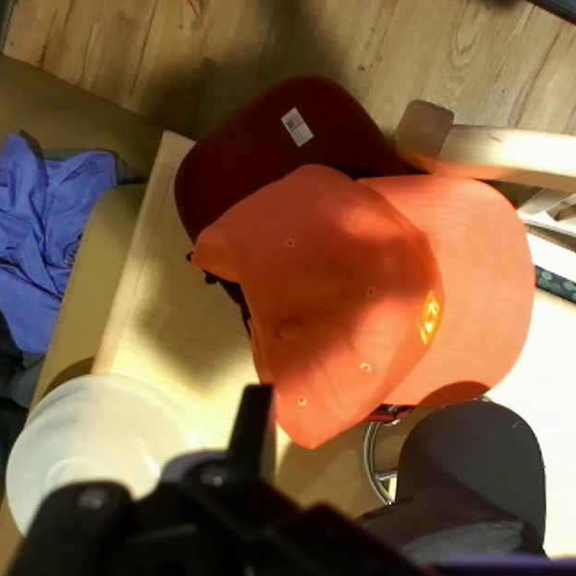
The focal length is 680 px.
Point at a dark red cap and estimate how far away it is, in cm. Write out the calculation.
Pixel: (279, 138)
Opposite edges: (176, 178), (373, 120)
Apparent size = sqrt((373 - 176)**2 + (178 - 120)**2) = 205 px
Actual size ~ 16.6 cm
Distance from the camera = focal length * actual size / apparent size = 680 * 16.6 / 205 = 55.1 cm
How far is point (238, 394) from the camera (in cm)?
60.7
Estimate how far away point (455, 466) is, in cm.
44.5
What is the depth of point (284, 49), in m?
1.30
